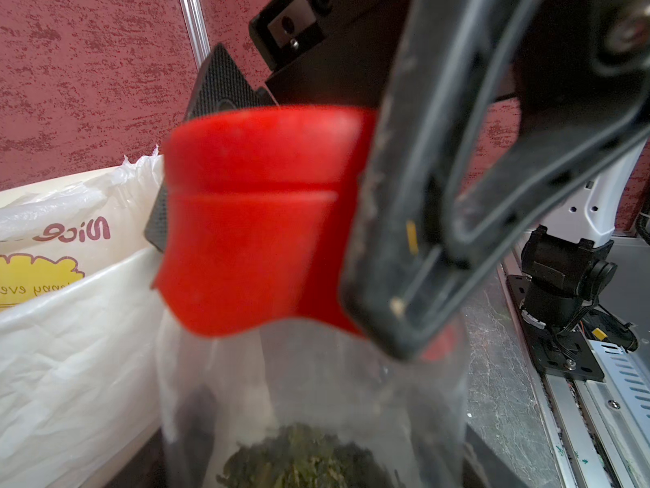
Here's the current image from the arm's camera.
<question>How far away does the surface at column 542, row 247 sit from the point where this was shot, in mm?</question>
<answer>377</answer>
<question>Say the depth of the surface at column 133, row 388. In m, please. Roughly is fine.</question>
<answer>0.12</answer>
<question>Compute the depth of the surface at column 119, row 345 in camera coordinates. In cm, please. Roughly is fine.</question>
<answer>11</answer>
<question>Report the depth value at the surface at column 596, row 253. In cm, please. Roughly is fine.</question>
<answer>34</answer>
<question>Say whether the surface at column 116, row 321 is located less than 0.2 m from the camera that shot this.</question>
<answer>yes</answer>
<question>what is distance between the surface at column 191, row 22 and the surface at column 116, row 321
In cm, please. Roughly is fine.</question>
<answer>84</answer>
